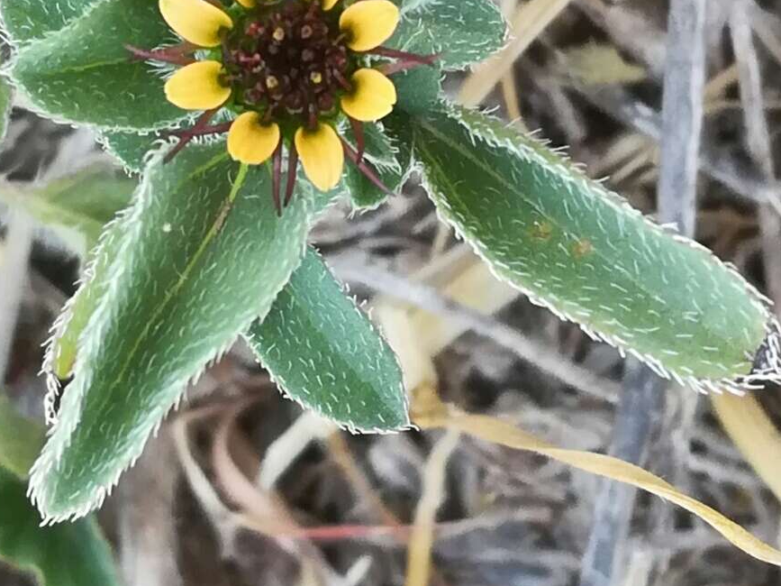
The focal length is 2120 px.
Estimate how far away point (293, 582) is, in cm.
15.9
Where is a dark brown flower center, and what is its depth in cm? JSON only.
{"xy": [287, 61], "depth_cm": 10.4}
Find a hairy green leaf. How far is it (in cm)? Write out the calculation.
Location: (164, 311)
Edge pixels: (46, 514), (249, 170)
Span in pixels = √((249 − 46)² + (514 − 170)²) = 399 px
Real span ≈ 2.0 cm
Distance from the camera = focal length × real span ÷ span in pixels = 2120 × 2.0 ÷ 399 = 10.6 cm
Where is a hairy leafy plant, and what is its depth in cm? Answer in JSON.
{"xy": [249, 65], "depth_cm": 10.4}
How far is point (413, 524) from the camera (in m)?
0.155
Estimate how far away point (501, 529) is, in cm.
15.5
